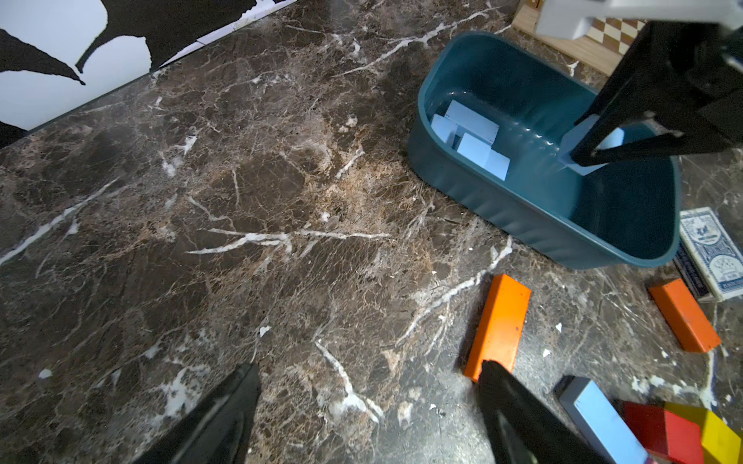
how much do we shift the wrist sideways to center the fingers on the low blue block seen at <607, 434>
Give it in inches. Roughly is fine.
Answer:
right by 7
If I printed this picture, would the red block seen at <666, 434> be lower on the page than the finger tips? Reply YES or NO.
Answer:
YES
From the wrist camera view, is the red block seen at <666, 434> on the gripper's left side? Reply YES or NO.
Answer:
NO
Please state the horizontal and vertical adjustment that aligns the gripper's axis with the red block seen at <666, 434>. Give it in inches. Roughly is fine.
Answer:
right by 9; down by 5
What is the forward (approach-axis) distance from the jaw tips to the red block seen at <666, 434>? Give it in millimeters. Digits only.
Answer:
47
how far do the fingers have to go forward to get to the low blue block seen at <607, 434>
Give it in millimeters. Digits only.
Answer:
50
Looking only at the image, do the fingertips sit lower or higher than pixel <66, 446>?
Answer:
higher
